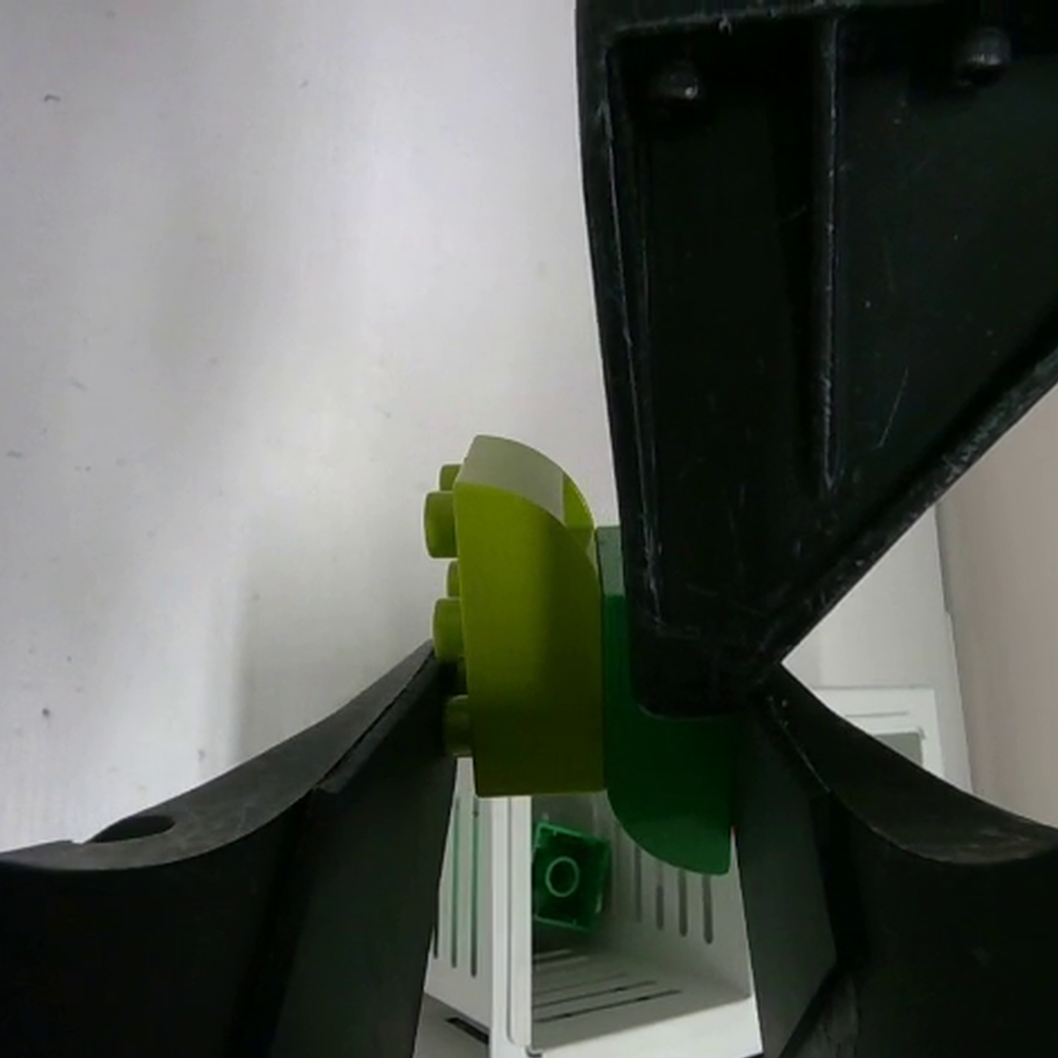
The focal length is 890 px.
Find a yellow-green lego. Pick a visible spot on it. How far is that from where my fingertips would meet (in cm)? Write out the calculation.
Where the fingertips would meet: at (594, 659), depth ≈ 14.9 cm
Yellow-green lego: at (518, 615), depth ≈ 12.1 cm
Forward = object depth - fingertip depth = 12.1 - 14.9 = -2.8 cm
Right of the fingertips ≈ -0.9 cm
Down from the fingertips ≈ -1.0 cm
Straight-line distance = √(forward² + right² + down²) = √((-2.8)² + (-0.9)² + (-1.0)²) = 3.1 cm
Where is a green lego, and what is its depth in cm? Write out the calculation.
Location: (568, 861)
Edges: (561, 925), (574, 832)
Size in the image = √((574 - 561)² + (925 - 832)²) = 94 px
Real size ≈ 3.1 cm
Distance from the camera = focal length · real size / size in the image = 890 · 3.1 / 94 = 29.4 cm
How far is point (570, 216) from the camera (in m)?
0.45
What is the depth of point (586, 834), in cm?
32.0
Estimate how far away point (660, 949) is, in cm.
29.5
